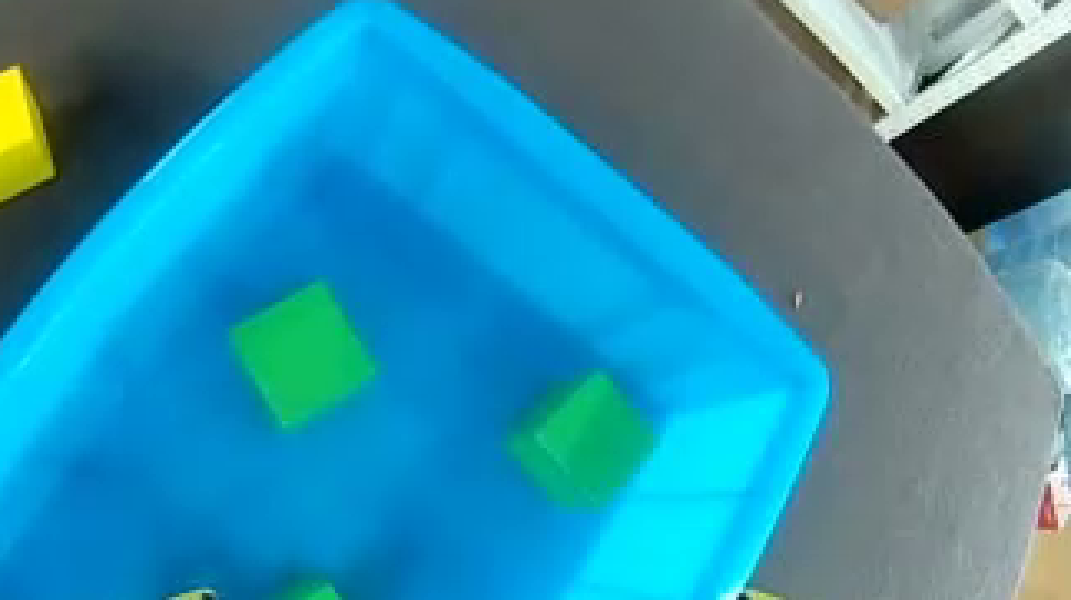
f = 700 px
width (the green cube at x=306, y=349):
29 millimeters
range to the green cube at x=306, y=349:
174 millimeters
